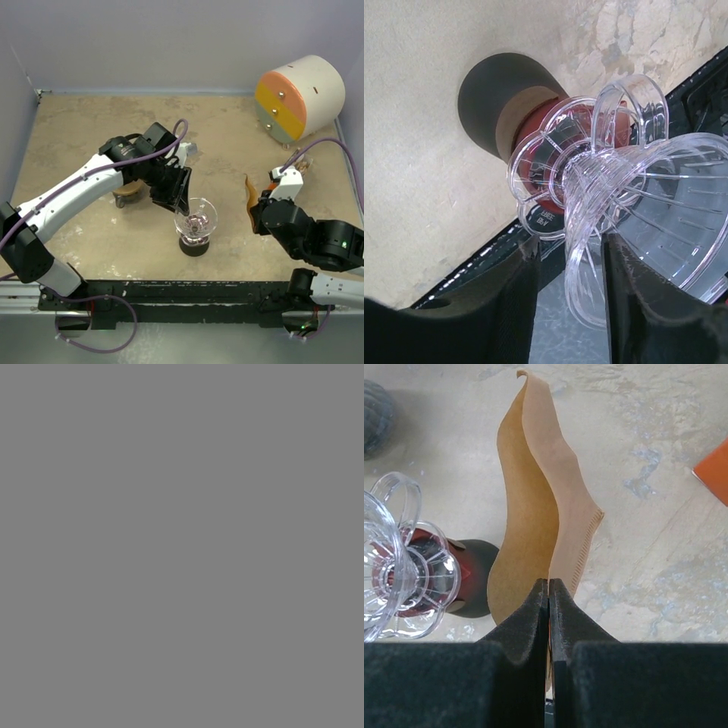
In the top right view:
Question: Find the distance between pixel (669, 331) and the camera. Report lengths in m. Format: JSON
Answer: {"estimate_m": 0.048}

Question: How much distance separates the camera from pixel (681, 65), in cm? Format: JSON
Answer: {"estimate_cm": 37.2}

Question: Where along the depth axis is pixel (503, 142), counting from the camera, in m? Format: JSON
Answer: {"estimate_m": 0.220}

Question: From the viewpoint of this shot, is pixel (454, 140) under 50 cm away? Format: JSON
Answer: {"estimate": true}

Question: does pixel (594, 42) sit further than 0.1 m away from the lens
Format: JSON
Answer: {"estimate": true}

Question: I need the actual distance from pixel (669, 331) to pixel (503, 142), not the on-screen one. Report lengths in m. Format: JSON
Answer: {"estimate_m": 0.185}

